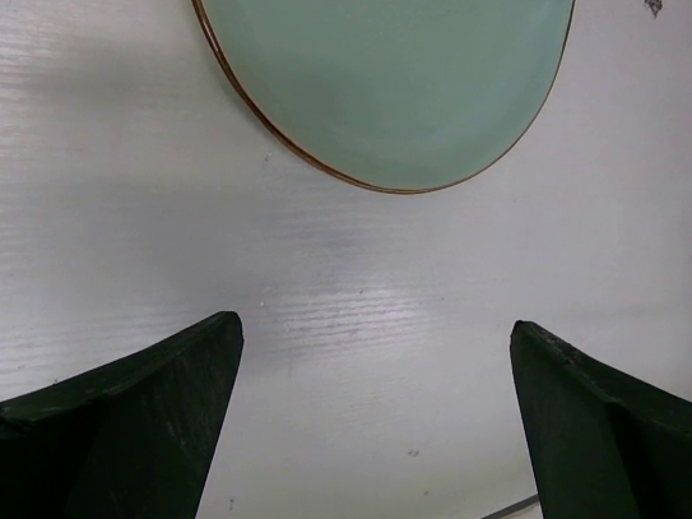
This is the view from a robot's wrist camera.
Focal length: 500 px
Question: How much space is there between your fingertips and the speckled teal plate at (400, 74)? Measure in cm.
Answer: 15.0

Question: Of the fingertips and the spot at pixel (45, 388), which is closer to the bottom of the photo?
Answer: the spot at pixel (45, 388)

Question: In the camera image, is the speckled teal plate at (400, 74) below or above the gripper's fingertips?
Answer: above

